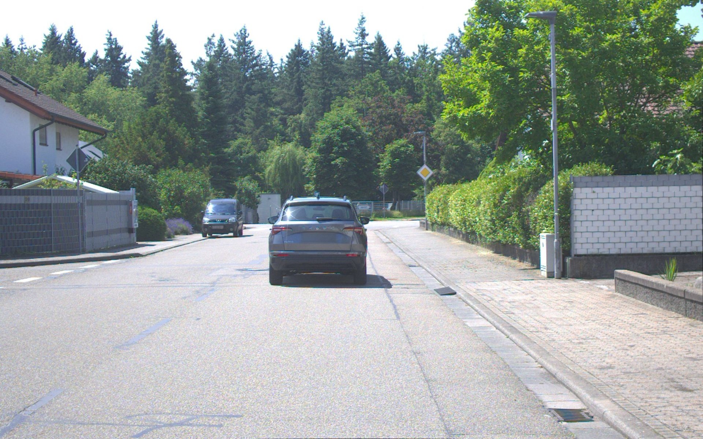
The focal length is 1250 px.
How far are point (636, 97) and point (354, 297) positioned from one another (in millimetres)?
9764

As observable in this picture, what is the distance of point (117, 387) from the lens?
1009 centimetres

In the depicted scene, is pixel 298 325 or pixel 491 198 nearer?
pixel 298 325

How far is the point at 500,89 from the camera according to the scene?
26.1m

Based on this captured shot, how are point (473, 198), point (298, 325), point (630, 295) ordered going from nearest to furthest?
point (298, 325) < point (630, 295) < point (473, 198)

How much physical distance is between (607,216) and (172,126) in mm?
58093

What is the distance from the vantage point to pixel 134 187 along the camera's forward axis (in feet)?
175

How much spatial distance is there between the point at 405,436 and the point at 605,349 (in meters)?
4.70

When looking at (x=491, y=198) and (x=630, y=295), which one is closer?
(x=630, y=295)

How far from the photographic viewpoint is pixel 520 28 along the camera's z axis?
2690 cm

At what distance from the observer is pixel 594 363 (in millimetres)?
11347

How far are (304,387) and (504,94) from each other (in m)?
17.0

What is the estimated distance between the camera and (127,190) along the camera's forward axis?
44519 mm

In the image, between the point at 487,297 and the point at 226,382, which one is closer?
the point at 226,382

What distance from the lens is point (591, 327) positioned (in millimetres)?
14388

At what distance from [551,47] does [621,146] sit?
2504 mm

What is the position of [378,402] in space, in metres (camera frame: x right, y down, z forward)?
(0.22, 1.39, 9.36)

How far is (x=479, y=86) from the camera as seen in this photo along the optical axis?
90.1ft

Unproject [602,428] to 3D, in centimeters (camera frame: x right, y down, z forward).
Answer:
(172, 144, 852)

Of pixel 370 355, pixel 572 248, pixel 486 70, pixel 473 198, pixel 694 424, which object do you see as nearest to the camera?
pixel 694 424

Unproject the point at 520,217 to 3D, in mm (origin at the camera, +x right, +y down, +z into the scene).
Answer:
(3749, 48, 27498)

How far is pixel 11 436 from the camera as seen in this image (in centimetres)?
811

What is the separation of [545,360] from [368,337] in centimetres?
248
